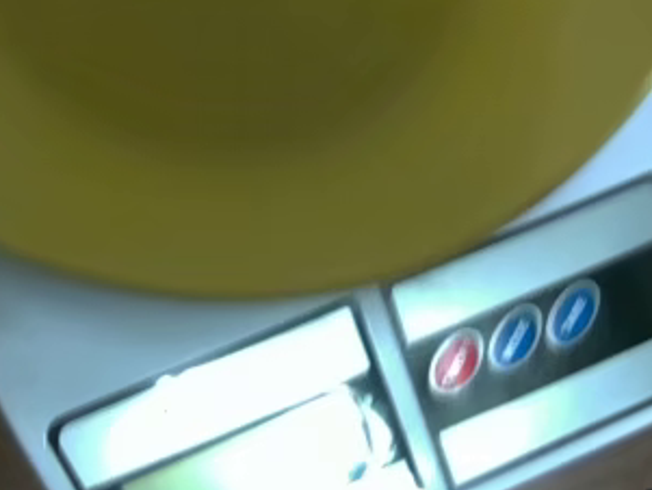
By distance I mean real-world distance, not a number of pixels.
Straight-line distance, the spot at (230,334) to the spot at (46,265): 6.9 cm.
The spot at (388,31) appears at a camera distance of 12.4 cm.
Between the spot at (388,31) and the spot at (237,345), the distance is 6.6 cm.
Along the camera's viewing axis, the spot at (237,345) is 14.2 cm out.
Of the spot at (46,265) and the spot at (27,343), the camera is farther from the spot at (27,343).
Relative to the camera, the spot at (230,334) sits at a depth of 14.1 cm.
